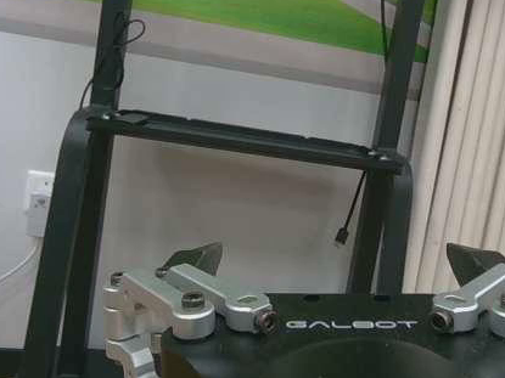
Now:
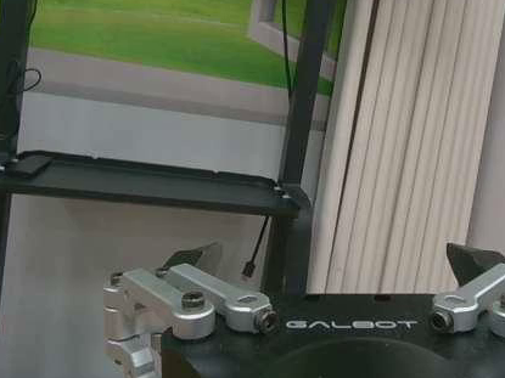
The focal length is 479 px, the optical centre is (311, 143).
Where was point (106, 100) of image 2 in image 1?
[201, 62]
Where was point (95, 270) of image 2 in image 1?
[185, 233]
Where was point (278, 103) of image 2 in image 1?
[372, 71]
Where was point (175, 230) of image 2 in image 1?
[265, 197]
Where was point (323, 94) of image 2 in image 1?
[418, 61]
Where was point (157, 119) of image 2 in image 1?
[250, 83]
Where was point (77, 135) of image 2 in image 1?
[173, 97]
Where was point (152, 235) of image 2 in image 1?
[242, 201]
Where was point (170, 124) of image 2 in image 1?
[262, 88]
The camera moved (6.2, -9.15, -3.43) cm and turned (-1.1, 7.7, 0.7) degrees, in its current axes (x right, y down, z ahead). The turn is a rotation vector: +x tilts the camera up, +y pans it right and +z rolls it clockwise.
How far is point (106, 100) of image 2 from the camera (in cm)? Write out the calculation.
Match in image 1: (201, 62)
Lens distortion: small
Corrected for the turn = (201, 62) rotated by (1.1, -7.7, -0.7) degrees = (129, 51)
Shift in y = 51 − 100 = -49 px
Pixels from centre = 51 − 143 = -92 px
Depth = (focal length × move down − pixels from centre × move ahead) ÷ shift = (479 × (-9.15) − (-92) × (-3.43)) ÷ (-49) = (-4382.85 − 315.56) ÷ (-49) = -4698.41 ÷ (-49) = 95.9 cm
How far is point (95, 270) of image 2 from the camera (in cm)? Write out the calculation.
Match in image 1: (185, 233)
Lens distortion: small
Corrected for the turn = (185, 233) rotated by (1.1, -7.7, -0.7) degrees = (115, 229)
Shift in y = 229 − 270 = -41 px
Pixels from centre = 229 − 143 = 86 px
Depth = (focal length × move down − pixels from centre × move ahead) ÷ shift = (479 × (-9.15) − 86 × (-3.43)) ÷ (-41) = (-4382.85 − (-294.98)) ÷ (-41) = -4087.87 ÷ (-41) = 99.7 cm
